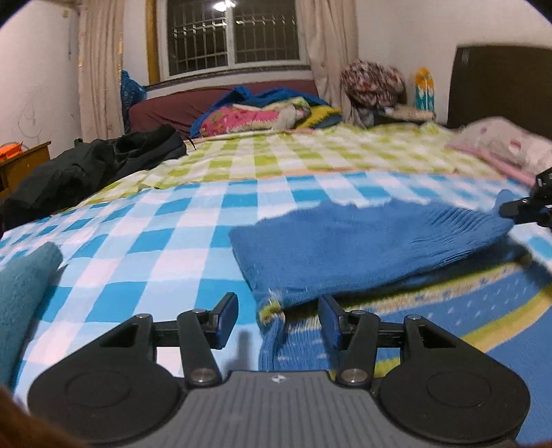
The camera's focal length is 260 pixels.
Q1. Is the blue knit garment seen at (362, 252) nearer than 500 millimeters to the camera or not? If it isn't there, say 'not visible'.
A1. Yes

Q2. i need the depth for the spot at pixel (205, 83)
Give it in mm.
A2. 1832

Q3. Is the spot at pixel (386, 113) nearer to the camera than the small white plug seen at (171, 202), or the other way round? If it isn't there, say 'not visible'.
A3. not visible

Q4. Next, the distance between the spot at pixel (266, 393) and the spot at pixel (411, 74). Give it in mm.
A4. 2283

